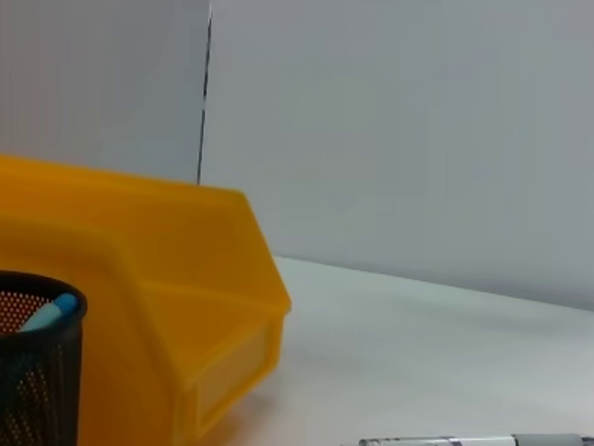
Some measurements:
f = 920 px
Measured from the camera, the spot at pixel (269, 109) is 84.7cm away.
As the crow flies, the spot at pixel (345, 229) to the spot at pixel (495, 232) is 13.3cm.
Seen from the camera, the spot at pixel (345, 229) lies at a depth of 84.9cm.
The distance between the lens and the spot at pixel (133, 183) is 52.7cm.
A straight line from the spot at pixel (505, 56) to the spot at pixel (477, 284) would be 20.1cm long.
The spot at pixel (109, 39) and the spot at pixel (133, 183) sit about 21.2cm from each other.
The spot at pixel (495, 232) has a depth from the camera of 81.3cm.
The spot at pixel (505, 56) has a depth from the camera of 78.3cm.
